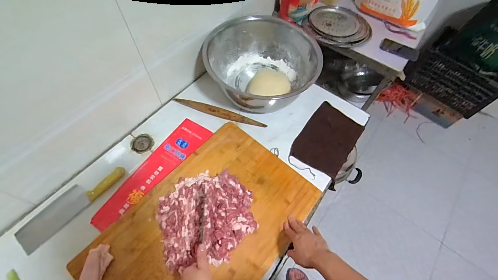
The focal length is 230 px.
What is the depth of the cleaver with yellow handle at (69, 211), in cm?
62.5
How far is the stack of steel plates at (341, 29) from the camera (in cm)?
100.7
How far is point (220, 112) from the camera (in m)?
0.783
